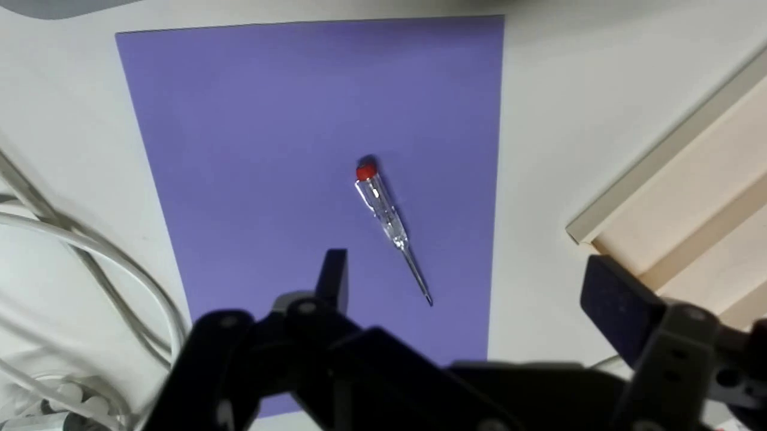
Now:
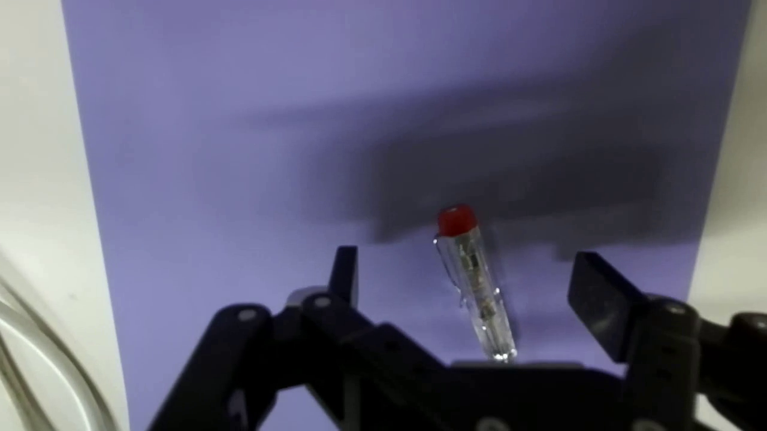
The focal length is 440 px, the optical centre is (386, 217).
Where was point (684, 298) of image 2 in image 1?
[494, 201]
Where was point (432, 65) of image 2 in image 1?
[343, 86]
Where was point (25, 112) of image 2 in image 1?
[103, 128]
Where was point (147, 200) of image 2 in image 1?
[184, 174]
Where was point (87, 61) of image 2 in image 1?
[140, 96]
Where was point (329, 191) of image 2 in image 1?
[292, 160]
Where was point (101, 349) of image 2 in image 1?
[163, 266]
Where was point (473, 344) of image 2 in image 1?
[384, 239]
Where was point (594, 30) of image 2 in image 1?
[427, 62]
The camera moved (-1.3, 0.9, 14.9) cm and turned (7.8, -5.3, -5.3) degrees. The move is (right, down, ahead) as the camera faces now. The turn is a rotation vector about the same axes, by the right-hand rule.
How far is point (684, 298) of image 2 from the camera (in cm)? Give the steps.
Match in image 1: (494, 201)
Lens distortion: small
With the camera's turn undone = (494, 201) rotated by (-7.8, 5.3, 5.3) degrees = (537, 274)
Shift in x = 537 - 684 = -147 px
Pixels from centre = 537 - 386 = 151 px
Depth = (focal length * move right - pixels from centre * move ahead) / shift = (440 * (-1.3) - 151 * 14.9) / (-147) = (-572 - 2249.9) / (-147) = -2821.9 / (-147) = 19.2 cm
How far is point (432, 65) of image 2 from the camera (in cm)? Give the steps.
Match in image 1: (343, 86)
Lens distortion: small
With the camera's turn undone = (343, 86) rotated by (-7.8, 5.3, 5.3) degrees = (394, 148)
Shift in y = 148 - 65 = 83 px
Pixels from centre = 148 - 217 = -69 px
Depth = (focal length * move down - pixels from centre * move ahead) / shift = (440 * 0.9 - (-69) * 14.9) / 83 = (396 - (-1028.1)) / 83 = 1424.1 / 83 = 17.2 cm
